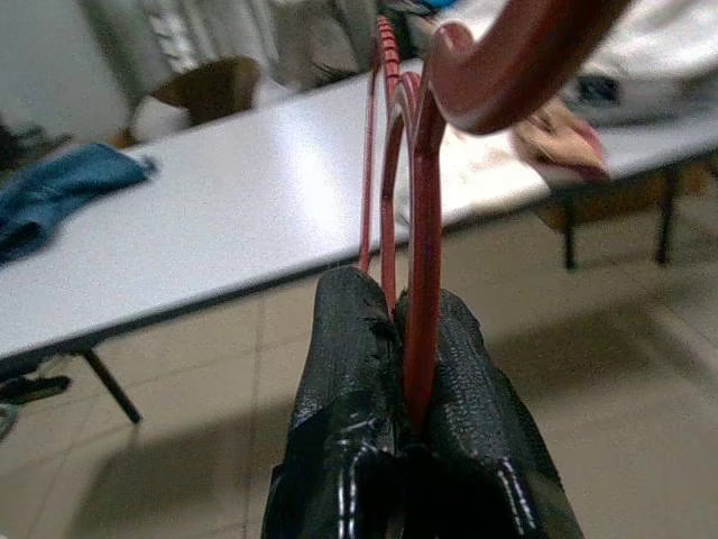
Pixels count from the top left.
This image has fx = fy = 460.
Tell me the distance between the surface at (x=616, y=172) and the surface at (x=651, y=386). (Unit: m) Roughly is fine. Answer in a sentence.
As the crow flies, the surface at (x=616, y=172) to the surface at (x=651, y=386) is 0.75 m.
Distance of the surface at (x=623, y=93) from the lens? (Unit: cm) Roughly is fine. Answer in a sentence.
The surface at (x=623, y=93) appears at a camera distance of 37 cm.
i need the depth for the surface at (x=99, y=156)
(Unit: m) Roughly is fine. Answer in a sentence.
The camera sees the surface at (x=99, y=156) at a depth of 0.68 m.
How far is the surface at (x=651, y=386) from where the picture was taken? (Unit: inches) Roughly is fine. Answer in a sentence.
The surface at (x=651, y=386) is at a depth of 36 in.
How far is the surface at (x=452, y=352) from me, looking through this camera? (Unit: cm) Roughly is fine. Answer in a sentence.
The surface at (x=452, y=352) appears at a camera distance of 7 cm.
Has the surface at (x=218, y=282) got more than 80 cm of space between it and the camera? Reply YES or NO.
NO
